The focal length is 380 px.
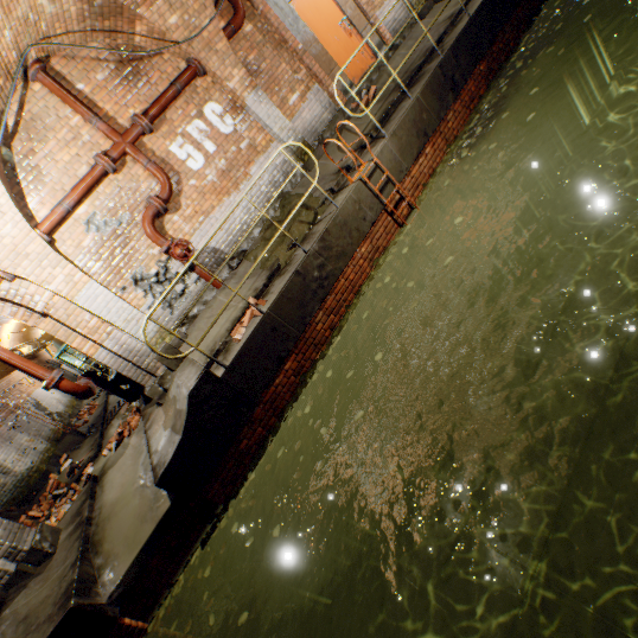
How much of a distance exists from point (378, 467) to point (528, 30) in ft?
33.0

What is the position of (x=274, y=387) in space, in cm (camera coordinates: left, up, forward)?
(69, -111, 613)

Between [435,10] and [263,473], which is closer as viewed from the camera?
[263,473]

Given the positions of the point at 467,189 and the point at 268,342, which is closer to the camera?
the point at 268,342

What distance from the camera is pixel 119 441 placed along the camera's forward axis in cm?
917

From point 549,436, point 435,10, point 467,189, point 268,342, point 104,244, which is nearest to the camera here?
point 268,342

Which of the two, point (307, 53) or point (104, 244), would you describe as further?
point (307, 53)

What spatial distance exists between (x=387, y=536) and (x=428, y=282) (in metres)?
4.97

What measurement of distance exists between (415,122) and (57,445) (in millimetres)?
14275

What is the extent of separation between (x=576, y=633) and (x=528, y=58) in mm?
11073

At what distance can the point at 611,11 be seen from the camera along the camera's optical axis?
1288cm

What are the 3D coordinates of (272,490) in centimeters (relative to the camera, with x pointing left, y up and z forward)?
(74, -281, 616)

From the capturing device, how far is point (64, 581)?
563 cm

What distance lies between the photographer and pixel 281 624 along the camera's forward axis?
6.50 metres

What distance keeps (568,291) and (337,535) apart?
22.3 feet

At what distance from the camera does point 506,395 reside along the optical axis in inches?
289

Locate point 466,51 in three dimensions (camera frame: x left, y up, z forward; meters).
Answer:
(-3.03, 5.42, 7.73)

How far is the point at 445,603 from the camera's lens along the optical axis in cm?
607

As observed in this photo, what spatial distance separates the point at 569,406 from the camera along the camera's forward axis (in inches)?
259

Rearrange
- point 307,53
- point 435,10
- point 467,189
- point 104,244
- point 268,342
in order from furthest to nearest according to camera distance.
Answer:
1. point 435,10
2. point 307,53
3. point 467,189
4. point 104,244
5. point 268,342

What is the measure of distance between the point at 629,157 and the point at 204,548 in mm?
12056

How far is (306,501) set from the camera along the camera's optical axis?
21.1 feet

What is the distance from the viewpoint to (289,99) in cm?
853
